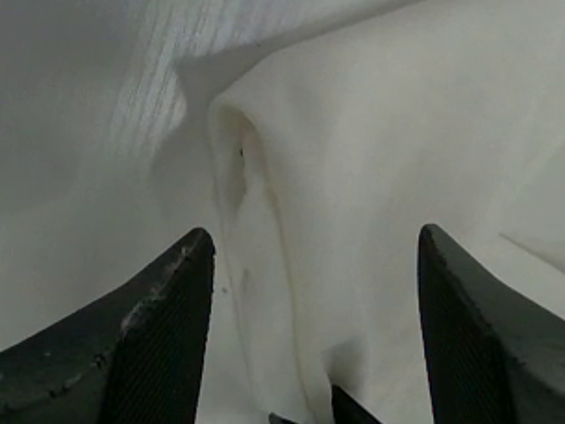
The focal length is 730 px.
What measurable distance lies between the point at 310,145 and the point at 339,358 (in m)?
0.08

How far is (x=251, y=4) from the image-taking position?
0.17 m

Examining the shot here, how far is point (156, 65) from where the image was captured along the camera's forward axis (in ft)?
0.53

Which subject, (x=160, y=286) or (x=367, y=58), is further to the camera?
(x=367, y=58)

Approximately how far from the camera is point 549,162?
0.937ft

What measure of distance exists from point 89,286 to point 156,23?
0.215 ft

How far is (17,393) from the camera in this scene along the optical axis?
7.3cm

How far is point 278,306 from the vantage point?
21.7 cm

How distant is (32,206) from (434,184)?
0.428ft

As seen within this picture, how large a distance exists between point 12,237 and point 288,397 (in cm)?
11.5

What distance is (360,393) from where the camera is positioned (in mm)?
260

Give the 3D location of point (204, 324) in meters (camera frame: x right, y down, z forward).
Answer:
(-0.014, 0.021, 0.140)

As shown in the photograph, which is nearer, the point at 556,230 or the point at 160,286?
the point at 160,286

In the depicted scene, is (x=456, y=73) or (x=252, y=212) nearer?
(x=252, y=212)

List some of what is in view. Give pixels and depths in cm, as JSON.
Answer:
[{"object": "napkin", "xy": [491, 126], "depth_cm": 24.2}]

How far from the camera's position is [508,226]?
29.1 cm

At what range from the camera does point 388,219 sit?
23.1cm

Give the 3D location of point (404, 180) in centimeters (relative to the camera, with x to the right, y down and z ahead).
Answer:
(3.9, -1.0, 22.7)
